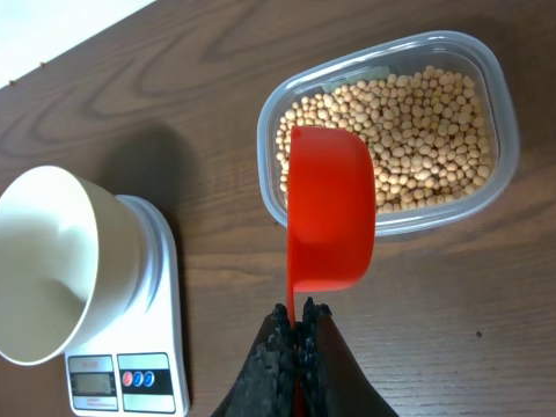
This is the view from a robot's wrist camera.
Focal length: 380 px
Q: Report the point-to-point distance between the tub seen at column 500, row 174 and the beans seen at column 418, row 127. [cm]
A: 6.2 centimetres
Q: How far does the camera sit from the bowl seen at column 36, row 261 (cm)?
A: 39.0 centimetres
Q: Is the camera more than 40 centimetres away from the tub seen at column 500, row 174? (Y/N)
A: N
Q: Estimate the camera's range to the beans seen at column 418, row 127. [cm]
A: 24.5 centimetres
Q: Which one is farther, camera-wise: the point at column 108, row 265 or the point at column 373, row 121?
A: the point at column 108, row 265
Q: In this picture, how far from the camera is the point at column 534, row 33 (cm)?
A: 26.6 centimetres
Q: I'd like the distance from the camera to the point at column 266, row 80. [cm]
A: 36.6 centimetres
